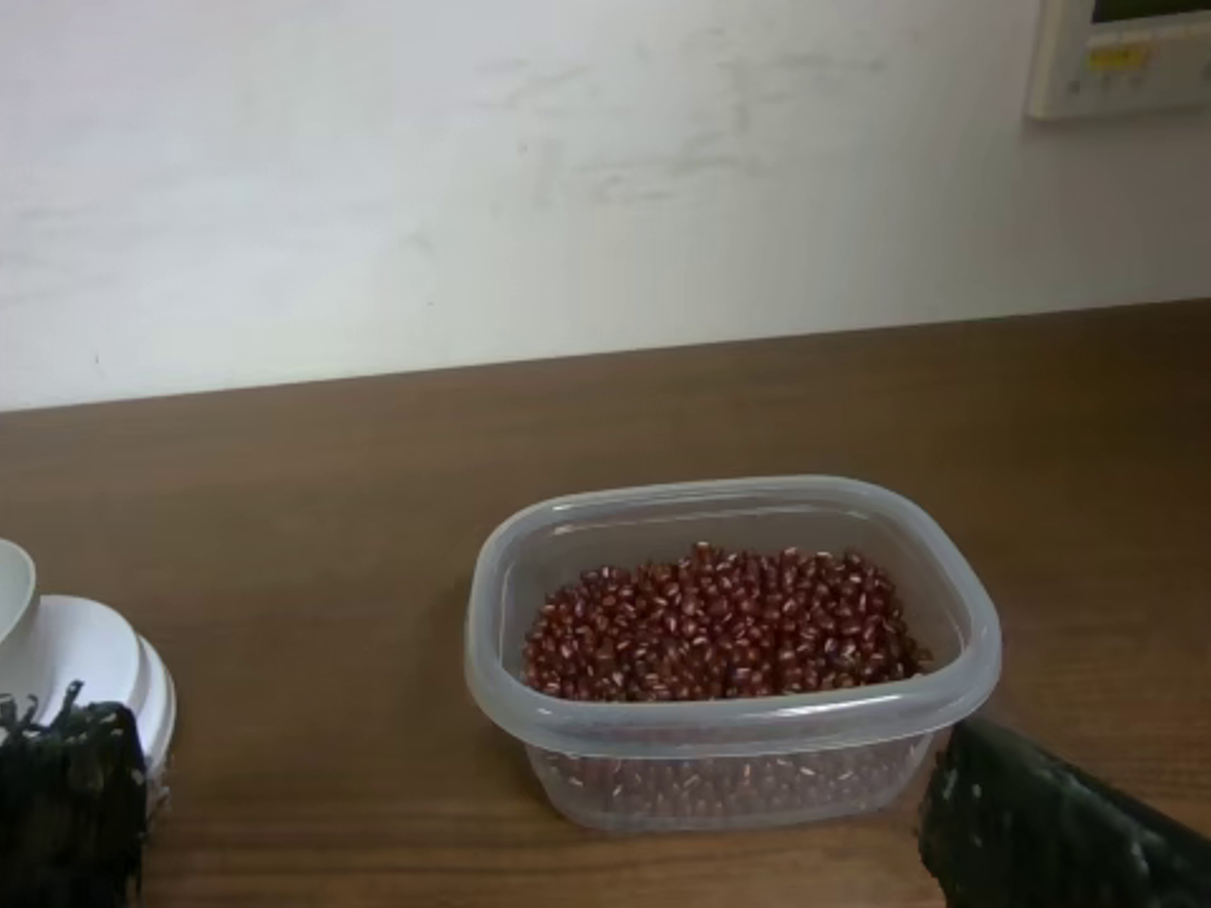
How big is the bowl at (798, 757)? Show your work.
Physical size ≈ 15.5 cm
Opposite edges: (468, 673), (999, 635)
Size in pixels = √((999 - 468)² + (673 - 635)²) = 532 px
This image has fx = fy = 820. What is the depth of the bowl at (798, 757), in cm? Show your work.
Depth = focal length · physical size / size in pixels = 820 · 15.5 / 532 = 23.9 cm
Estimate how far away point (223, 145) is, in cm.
54.9
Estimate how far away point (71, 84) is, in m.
0.530
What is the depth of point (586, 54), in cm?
52.5
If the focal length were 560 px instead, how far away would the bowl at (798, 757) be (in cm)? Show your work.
Depth = focal length · physical size / size in pixels = 560 · 15.5 / 532 = 16.3 cm
